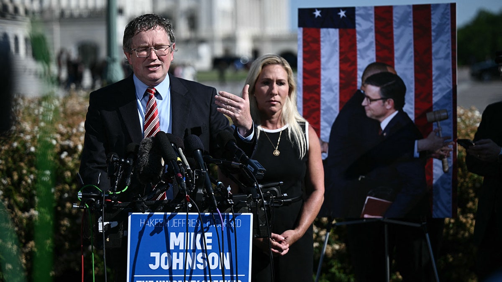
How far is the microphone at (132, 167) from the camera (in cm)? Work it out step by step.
Edge pixels: (133, 142), (129, 185)
True size parallel to the image plane ≈ 18.9 cm
Apparent size = sqrt((133 - 129)^2 + (185 - 142)^2) = 43 px
Focal length ≈ 1130 px
Depth = focal length * true size / apparent size = 1130 * 18.9 / 43 = 496.7 cm
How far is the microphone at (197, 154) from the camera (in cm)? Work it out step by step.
Edge pixels: (190, 134), (215, 211)
True size parallel to the image plane ≈ 33.9 cm
Apparent size = sqrt((215 - 190)^2 + (211 - 134)^2) = 81 px
Depth = focal length * true size / apparent size = 1130 * 33.9 / 81 = 472.9 cm
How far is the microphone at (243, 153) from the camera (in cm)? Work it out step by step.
Edge pixels: (256, 128), (256, 179)
True size parallel to the image plane ≈ 22.5 cm
Apparent size = 179 - 128 = 51 px
Depth = focal length * true size / apparent size = 1130 * 22.5 / 51 = 498.5 cm
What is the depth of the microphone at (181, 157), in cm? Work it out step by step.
Edge pixels: (171, 134), (193, 180)
True size parallel to the image plane ≈ 21.6 cm
Apparent size = sqrt((193 - 171)^2 + (180 - 134)^2) = 51 px
Depth = focal length * true size / apparent size = 1130 * 21.6 / 51 = 478.6 cm
